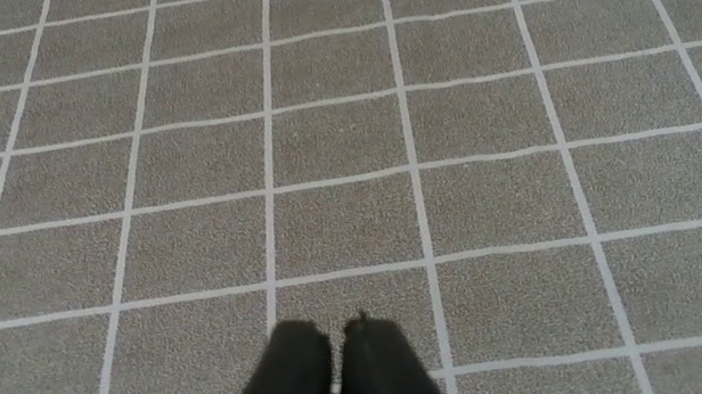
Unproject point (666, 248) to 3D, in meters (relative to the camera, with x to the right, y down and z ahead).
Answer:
(0.090, 0.015, 0.301)

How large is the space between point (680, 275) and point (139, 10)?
0.777 feet

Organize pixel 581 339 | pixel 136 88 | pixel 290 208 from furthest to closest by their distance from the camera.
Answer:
1. pixel 136 88
2. pixel 290 208
3. pixel 581 339

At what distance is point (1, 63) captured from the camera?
40.1 centimetres

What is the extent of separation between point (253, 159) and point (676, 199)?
0.135 m

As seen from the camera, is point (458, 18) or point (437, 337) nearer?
point (437, 337)

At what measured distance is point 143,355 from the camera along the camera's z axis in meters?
0.295

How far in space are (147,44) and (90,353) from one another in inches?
5.71

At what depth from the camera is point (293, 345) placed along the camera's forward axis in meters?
0.108

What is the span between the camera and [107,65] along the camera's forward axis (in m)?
0.392

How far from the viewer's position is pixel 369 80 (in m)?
0.368

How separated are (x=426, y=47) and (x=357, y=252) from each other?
9.9 centimetres

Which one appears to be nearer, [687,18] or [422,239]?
[422,239]

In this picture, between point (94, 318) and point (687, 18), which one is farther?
point (687, 18)

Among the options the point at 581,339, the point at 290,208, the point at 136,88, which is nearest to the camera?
the point at 581,339

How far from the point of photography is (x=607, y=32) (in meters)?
0.371

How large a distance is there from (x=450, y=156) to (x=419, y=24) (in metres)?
0.073

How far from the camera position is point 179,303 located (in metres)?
0.307

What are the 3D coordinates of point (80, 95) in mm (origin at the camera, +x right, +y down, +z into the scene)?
(-102, -38, 381)

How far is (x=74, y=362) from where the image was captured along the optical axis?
0.296 m

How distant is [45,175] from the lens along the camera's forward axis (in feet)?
1.157

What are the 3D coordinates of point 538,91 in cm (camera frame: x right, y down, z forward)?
(6.4, -3.6, 35.3)

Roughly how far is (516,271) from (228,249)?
8.8cm
